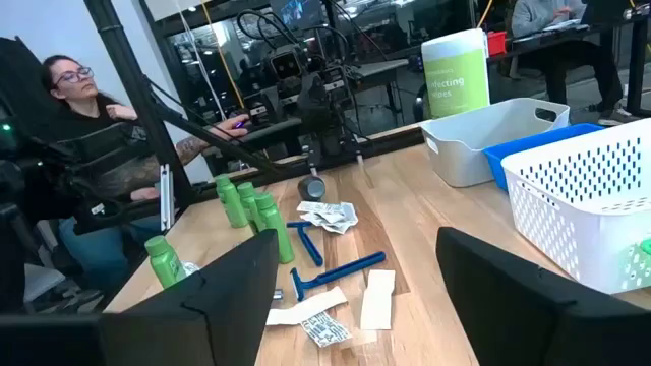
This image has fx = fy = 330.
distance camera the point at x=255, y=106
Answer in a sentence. The camera sees the point at x=255, y=106 at a depth of 58.3 centimetres.
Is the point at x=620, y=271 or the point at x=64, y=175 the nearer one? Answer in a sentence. When the point at x=620, y=271 and the point at x=64, y=175 are compared by distance to the camera, the closer is the point at x=620, y=271.
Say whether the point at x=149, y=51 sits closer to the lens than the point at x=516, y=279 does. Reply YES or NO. NO
